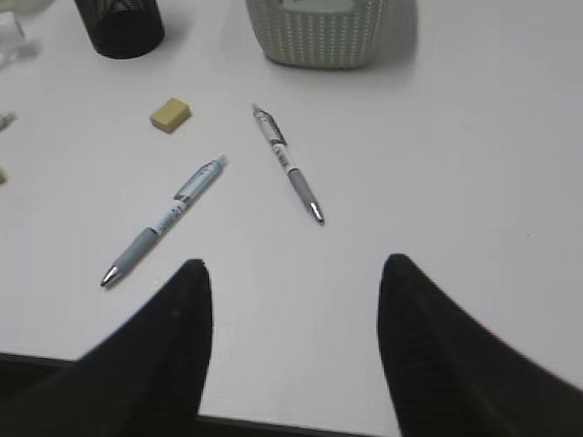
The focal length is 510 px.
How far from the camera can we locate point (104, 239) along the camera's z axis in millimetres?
403

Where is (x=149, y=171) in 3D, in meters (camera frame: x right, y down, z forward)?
(-0.122, -0.041, 0.441)

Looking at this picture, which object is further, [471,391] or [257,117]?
[257,117]

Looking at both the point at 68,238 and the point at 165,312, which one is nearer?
the point at 165,312

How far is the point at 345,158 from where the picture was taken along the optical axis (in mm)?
443

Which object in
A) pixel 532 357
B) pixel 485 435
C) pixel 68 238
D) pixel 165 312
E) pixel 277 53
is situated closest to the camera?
pixel 485 435

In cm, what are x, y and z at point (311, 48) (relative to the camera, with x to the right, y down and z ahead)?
(1.9, -16.4, 48.3)

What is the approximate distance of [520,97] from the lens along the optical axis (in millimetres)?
480

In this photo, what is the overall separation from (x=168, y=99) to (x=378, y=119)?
0.666 ft

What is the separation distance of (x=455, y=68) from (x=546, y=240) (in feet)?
0.682

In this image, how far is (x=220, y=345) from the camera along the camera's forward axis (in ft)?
1.157

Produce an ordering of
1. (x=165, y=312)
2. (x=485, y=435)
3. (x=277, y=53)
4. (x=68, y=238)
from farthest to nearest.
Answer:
(x=277, y=53) → (x=68, y=238) → (x=165, y=312) → (x=485, y=435)

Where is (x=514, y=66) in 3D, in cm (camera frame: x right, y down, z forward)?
(22.5, -15.4, 50.6)

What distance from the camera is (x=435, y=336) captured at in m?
0.085

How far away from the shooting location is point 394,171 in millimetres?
433

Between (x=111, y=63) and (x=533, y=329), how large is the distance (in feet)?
1.493

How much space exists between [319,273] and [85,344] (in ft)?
0.550

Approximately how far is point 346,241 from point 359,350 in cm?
8.5

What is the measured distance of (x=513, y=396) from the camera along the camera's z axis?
68 millimetres

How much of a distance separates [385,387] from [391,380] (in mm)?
237

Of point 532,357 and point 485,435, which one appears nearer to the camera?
point 485,435

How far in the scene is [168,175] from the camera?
1.437 ft

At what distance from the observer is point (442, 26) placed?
0.548m
